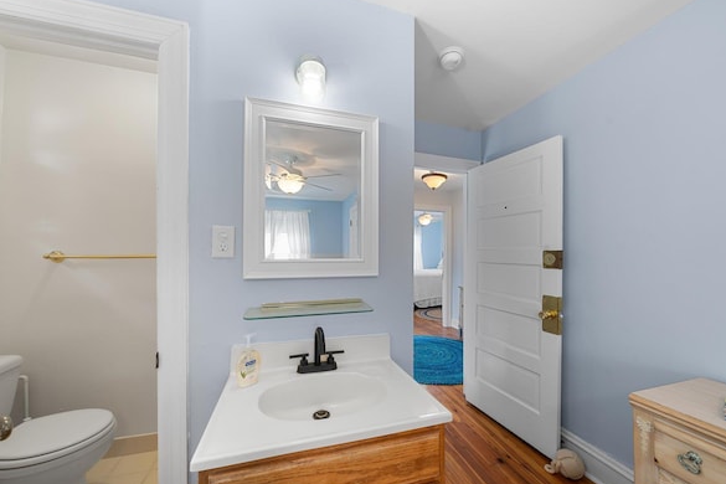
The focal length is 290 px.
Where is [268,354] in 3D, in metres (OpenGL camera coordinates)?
(-0.36, -0.44, -1.11)

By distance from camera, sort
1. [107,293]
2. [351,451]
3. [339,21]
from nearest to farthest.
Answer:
[351,451] → [339,21] → [107,293]

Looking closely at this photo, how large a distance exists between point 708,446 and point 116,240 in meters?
2.88

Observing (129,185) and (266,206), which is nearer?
(266,206)

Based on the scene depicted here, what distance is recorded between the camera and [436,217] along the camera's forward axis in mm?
7612

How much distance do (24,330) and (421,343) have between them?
143 inches

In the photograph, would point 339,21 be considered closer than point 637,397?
No

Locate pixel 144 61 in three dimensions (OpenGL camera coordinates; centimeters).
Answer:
(-132, 109, -180)

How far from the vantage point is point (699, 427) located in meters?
0.85

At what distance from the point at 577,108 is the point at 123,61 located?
2.77m

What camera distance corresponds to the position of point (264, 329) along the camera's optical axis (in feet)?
3.70

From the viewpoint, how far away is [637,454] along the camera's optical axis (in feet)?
3.36

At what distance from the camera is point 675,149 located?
1.28 metres

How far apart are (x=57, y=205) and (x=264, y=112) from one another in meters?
1.60

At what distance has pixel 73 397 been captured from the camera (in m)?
1.75

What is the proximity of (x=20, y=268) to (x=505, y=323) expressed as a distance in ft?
9.97

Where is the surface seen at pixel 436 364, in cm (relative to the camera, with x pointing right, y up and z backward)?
(84, -140, -321)

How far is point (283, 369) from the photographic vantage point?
112 cm

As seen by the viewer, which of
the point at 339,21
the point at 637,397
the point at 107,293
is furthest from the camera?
the point at 107,293

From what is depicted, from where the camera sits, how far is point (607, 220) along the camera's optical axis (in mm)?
1546

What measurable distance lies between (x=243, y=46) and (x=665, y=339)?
222 cm

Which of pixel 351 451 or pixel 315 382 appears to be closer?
pixel 351 451

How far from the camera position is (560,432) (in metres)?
1.68
